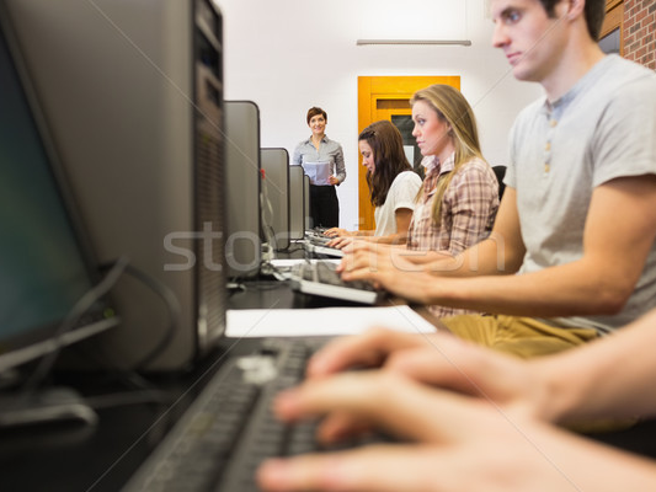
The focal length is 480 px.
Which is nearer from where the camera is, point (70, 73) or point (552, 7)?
point (70, 73)

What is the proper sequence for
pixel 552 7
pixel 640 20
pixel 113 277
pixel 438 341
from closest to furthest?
pixel 438 341 → pixel 113 277 → pixel 552 7 → pixel 640 20

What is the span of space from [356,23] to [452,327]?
14.4 ft

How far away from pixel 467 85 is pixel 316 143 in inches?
68.8

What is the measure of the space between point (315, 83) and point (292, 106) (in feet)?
1.10

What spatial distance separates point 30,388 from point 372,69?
16.0 ft

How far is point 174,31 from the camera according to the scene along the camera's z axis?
0.53 meters

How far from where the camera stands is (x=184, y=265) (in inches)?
21.3

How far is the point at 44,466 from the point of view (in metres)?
0.33

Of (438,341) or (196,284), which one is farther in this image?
(196,284)

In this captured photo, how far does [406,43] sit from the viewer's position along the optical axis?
4.82 metres

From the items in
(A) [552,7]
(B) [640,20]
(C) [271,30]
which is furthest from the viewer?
(C) [271,30]

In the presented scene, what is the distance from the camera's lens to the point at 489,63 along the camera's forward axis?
4.91 meters

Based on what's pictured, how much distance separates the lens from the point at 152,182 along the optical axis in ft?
1.74

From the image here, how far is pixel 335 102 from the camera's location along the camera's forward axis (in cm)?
486

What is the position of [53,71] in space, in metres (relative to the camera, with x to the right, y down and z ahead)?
(-0.31, -0.20, 0.54)

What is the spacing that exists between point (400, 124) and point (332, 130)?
2.33 feet

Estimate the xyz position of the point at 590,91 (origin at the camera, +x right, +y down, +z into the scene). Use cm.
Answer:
(50, -29, 90)

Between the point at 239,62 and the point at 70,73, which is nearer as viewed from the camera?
the point at 70,73

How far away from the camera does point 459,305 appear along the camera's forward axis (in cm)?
91

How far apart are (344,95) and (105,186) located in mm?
4573

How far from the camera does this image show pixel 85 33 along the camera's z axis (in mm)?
537

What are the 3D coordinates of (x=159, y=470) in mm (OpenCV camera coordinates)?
(-100, 133, 283)
